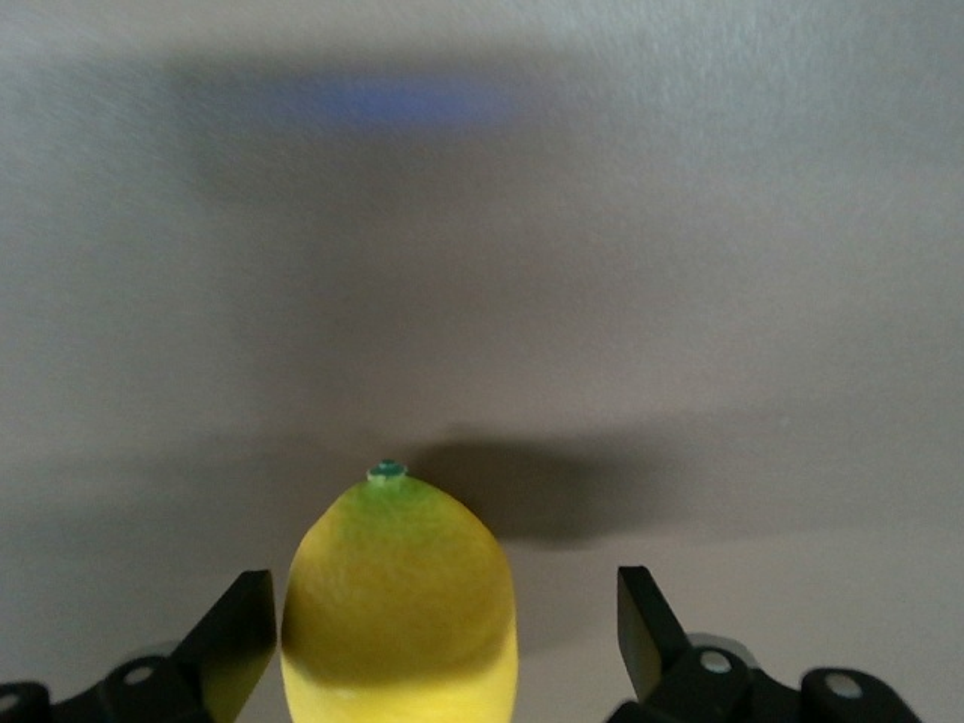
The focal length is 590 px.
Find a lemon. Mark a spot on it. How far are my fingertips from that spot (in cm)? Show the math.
Where the fingertips would meet: pixel (447, 576), depth ≈ 16.4 cm
Lemon: pixel (399, 601), depth ≈ 12.6 cm
Ahead = object depth - fingertip depth = 12.6 - 16.4 = -3.8 cm
Right of the fingertips ≈ -0.8 cm
Down from the fingertips ≈ -0.8 cm
Distance = √(ahead² + right² + down²) = √((-3.8)² + (-0.8)² + (-0.8)²) = 4.0 cm
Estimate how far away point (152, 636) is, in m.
0.201
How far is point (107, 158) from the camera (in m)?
0.134
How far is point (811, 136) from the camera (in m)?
0.126
